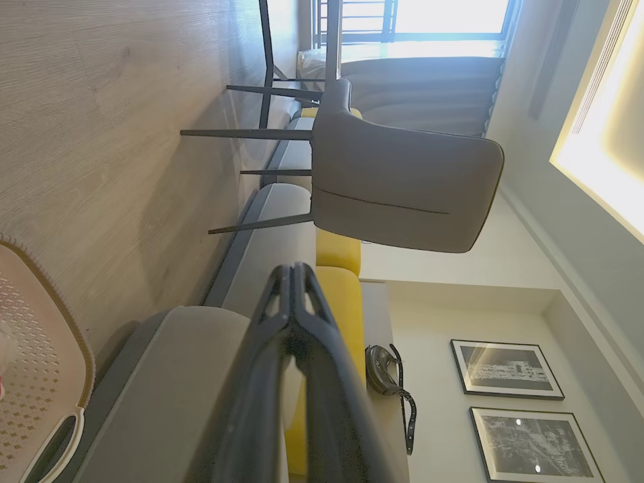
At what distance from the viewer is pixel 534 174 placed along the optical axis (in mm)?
3320

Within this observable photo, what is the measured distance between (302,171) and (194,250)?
683 mm

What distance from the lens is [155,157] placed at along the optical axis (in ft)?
2.79

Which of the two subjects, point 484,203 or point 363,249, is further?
point 363,249

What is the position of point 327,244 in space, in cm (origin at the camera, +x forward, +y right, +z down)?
(239.5, 3.2, 1.9)

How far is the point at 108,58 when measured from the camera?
651 millimetres

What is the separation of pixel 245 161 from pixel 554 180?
9.254 ft

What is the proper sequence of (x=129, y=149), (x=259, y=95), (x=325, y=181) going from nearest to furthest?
(x=129, y=149)
(x=325, y=181)
(x=259, y=95)

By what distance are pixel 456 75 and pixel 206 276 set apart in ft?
11.45

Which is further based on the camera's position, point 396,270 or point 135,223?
point 396,270

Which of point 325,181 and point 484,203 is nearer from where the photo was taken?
point 484,203

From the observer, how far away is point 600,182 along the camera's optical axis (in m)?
2.33

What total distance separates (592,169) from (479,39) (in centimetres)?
207.8

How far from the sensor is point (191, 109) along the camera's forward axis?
3.431 ft

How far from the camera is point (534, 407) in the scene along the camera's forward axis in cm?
228.3

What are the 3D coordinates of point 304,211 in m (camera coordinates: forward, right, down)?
(1.639, -0.089, -0.152)

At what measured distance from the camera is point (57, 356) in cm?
43.0

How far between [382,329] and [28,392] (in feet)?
7.00

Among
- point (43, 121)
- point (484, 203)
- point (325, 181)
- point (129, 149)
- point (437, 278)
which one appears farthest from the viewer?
point (437, 278)

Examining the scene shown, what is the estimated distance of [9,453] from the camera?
1.201 ft

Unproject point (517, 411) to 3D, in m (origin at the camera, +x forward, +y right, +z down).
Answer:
(2.266, 1.306, 1.140)

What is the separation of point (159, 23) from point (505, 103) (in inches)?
150.51

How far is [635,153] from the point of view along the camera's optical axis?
6.874 feet
